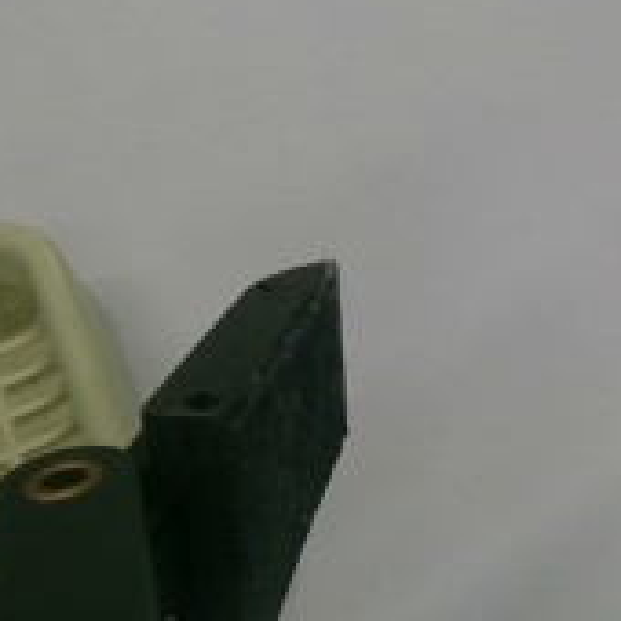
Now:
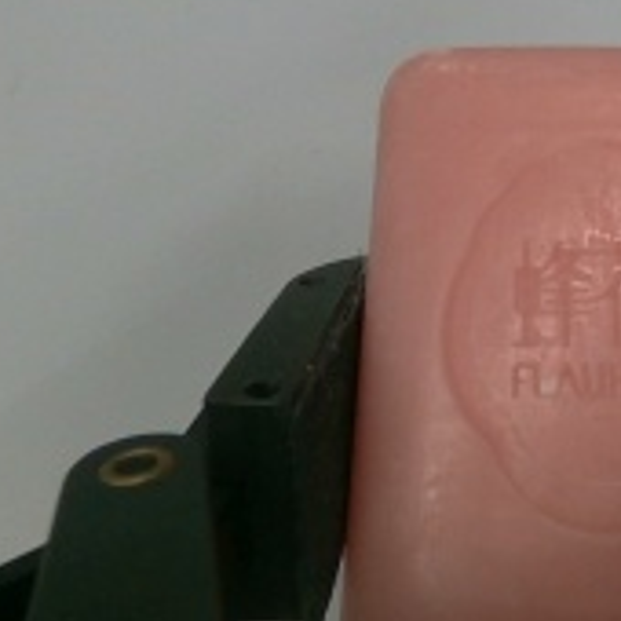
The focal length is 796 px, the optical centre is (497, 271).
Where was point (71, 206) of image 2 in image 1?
[326, 240]
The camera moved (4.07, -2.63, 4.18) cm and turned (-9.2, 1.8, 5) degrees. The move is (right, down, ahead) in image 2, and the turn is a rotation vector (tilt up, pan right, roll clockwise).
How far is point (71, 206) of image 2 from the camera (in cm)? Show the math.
Same point in image 1: (326, 240)
Lens distortion: small
With the camera's turn undone = (326, 240) rotated by (9.2, -1.8, -5) degrees = (289, 126)
Parallax in x = 289 - 71 = 218 px
Pixels from centre = 289 - 497 = -208 px
Depth = (focal length * move right - pixels from centre * move ahead) / parallax = (796 * 4.07 - (-208) * 4.18) / 218 = (3239.72 - (-869.44)) / 218 = 4109.16 / 218 = 18.8 cm
